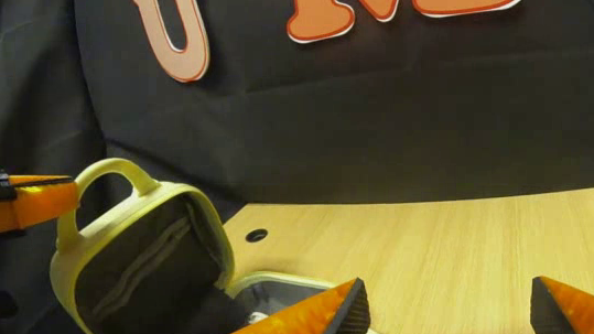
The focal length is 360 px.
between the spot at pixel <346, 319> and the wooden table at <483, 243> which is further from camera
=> The wooden table at <483, 243>
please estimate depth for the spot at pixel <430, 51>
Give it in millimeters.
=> 450 millimeters
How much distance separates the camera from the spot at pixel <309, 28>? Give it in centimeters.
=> 51.4 centimeters
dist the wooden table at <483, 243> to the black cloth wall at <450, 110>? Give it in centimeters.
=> 24.7 centimeters
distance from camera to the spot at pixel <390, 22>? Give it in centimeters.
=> 45.0 centimeters
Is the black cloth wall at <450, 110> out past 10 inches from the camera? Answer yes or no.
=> Yes
